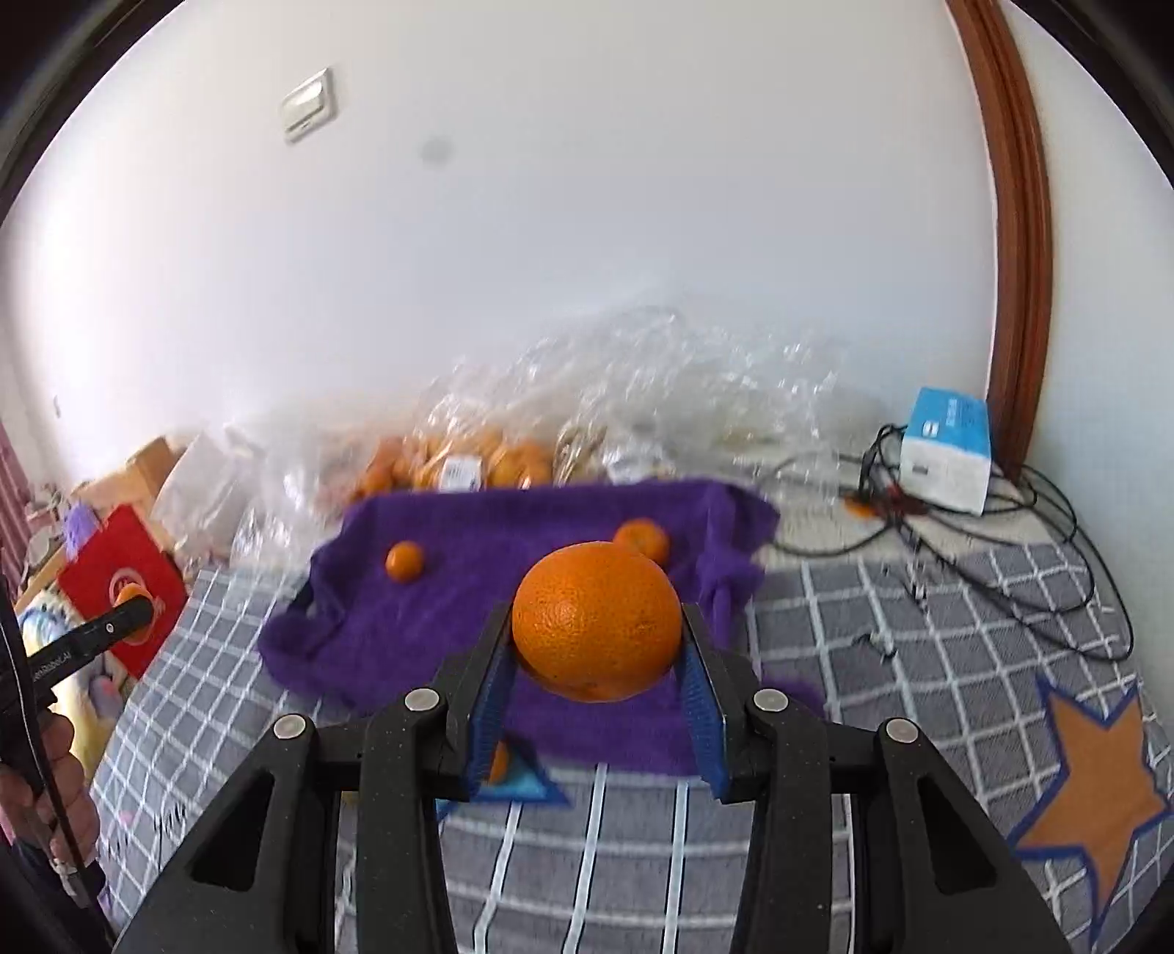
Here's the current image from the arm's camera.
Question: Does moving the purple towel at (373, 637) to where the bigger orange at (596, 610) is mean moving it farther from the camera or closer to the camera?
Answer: closer

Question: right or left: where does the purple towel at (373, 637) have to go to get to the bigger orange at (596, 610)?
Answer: right

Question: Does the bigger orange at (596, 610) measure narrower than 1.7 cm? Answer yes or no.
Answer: no

